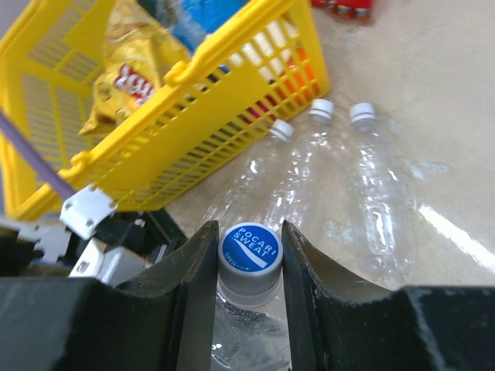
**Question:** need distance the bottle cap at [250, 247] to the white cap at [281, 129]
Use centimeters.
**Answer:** 33.8 centimeters

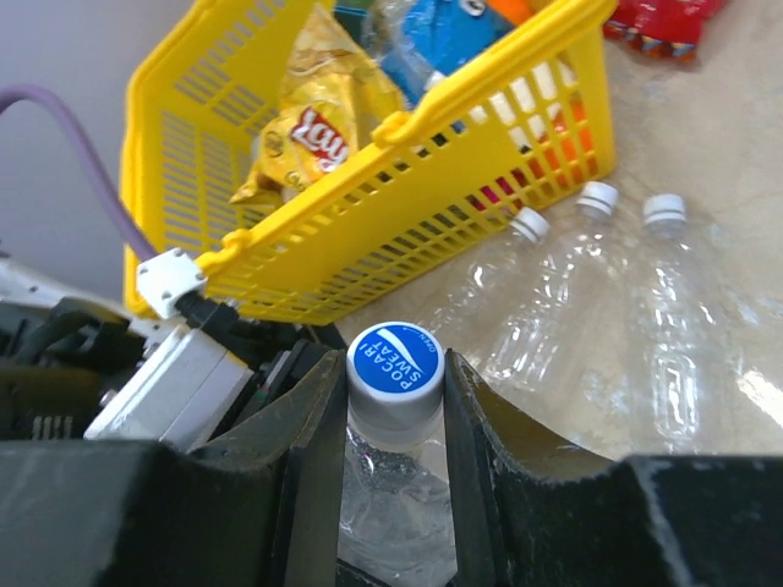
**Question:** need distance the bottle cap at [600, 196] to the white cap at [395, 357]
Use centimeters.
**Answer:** 34.8 centimeters

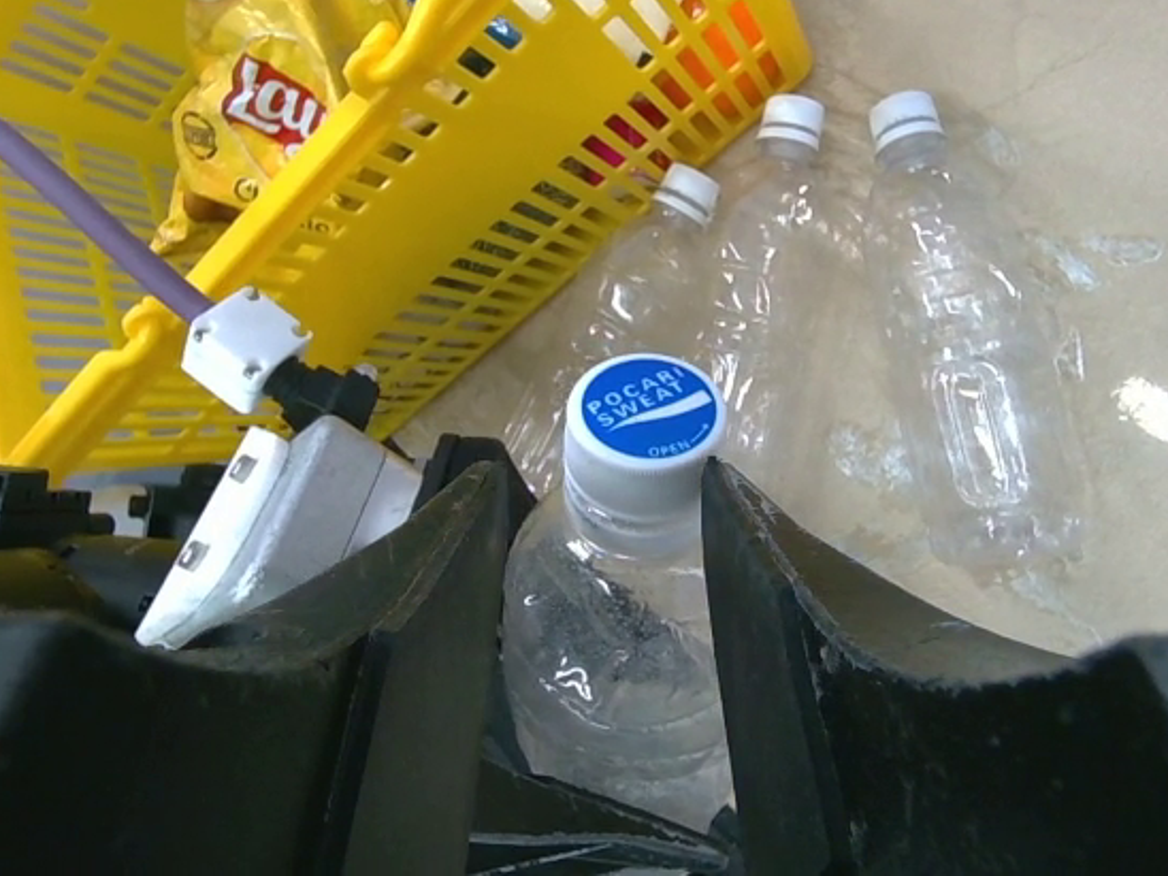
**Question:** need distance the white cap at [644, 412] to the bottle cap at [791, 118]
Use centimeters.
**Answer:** 30.6 centimeters

